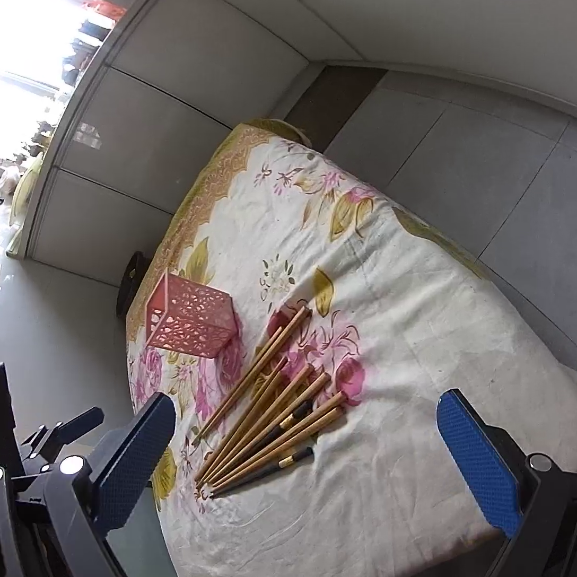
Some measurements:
Input: Is the measured width of the pink perforated holder seen at (190, 316) above 5.8 cm? Return JSON.
Output: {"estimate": true}
Input: Picture-wise, is the pink perforated holder seen at (190, 316) up or down from the floral cloth seen at (272, 226)? Return JSON.
Output: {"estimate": "down"}
Input: With the wrist camera held in place, toward which side should the pink perforated holder seen at (190, 316) be moved to centre it horizontally in the image? Return JSON.
Output: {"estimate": "right"}
